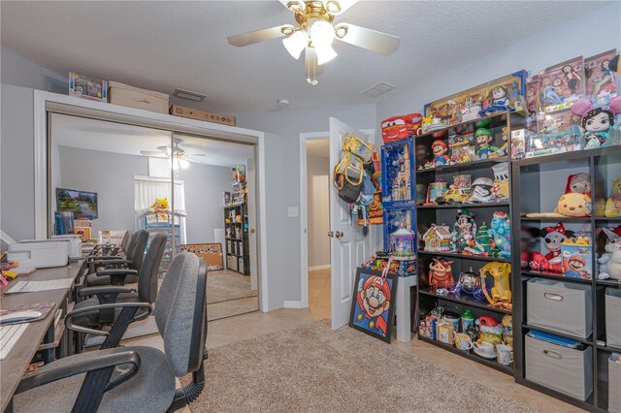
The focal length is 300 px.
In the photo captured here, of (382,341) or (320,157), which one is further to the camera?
(320,157)

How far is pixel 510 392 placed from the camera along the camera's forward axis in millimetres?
1824

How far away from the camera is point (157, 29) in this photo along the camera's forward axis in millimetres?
2053

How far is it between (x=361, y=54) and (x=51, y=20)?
7.08 feet

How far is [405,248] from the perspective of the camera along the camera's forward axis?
2.68 m

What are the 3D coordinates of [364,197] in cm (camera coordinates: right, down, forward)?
(54, -9, 296)

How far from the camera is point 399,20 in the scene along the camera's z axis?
6.57ft

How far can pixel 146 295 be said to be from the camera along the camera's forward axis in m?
2.00

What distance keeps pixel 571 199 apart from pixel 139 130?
3426 mm

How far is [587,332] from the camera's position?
1688 mm

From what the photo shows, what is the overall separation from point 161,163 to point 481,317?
10.4 ft

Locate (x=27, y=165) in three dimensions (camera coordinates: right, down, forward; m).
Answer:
(-2.11, -0.31, 2.21)

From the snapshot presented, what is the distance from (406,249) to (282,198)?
5.25 feet

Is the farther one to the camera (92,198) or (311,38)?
(92,198)

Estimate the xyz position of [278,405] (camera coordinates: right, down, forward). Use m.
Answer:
(-0.18, 1.15, 1.70)

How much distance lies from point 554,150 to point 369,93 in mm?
1843

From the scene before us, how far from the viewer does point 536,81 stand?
2.15 meters

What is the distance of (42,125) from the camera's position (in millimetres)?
2266

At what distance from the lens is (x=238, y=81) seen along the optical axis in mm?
2854

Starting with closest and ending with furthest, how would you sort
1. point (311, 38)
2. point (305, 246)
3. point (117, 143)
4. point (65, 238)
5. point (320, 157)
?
1. point (311, 38)
2. point (65, 238)
3. point (117, 143)
4. point (305, 246)
5. point (320, 157)

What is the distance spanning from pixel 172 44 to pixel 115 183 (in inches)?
53.9

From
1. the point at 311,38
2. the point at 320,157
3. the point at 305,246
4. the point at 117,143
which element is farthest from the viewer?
the point at 320,157

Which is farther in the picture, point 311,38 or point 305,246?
point 305,246
